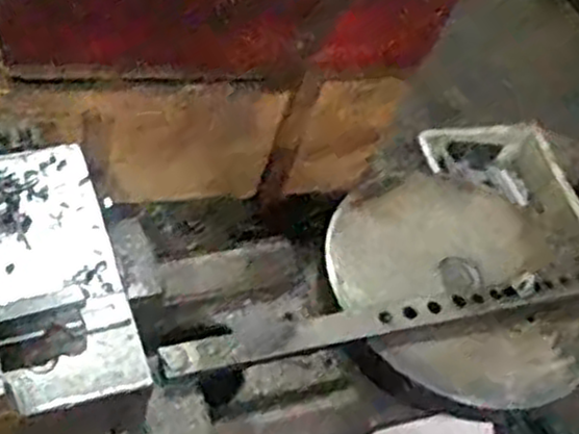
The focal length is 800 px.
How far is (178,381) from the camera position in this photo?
1.630ft

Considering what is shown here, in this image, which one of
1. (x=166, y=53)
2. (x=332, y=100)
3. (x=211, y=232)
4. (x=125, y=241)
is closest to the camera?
(x=125, y=241)

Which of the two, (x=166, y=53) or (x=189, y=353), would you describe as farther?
(x=166, y=53)

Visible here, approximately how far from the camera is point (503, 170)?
846 mm

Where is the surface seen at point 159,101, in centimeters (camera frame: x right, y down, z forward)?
(-10.6, -9.5, 64.0)

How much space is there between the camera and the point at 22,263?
458 mm

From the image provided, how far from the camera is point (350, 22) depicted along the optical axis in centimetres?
62.0

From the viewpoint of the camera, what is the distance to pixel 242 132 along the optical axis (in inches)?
27.29

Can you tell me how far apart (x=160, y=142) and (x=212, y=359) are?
0.23 metres

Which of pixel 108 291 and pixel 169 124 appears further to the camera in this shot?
pixel 169 124

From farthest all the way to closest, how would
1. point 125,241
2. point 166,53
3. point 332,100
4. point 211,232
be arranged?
point 211,232 > point 332,100 > point 166,53 > point 125,241

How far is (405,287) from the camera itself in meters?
0.59

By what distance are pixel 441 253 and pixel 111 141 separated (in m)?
0.27

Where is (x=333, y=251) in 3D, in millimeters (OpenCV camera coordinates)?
(29, 23, 587)

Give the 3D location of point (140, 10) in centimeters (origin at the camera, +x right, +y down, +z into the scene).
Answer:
(-10.9, -15.3, 56.8)

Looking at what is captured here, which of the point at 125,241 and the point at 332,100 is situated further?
the point at 332,100

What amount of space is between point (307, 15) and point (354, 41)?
50 mm

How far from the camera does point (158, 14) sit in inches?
22.69

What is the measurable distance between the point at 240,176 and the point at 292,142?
57mm

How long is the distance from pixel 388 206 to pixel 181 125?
182 mm

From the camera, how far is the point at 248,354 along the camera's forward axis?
51.0 cm

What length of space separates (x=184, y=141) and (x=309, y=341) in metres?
0.23

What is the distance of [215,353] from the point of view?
502 millimetres
